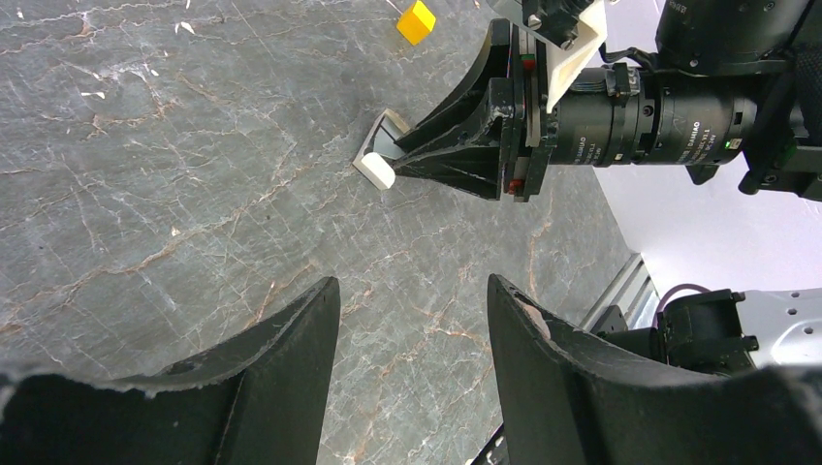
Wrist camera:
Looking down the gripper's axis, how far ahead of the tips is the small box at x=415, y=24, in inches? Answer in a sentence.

Along the tool axis, the small box at x=415, y=24 sits beyond the tool tip by 12.7 in.

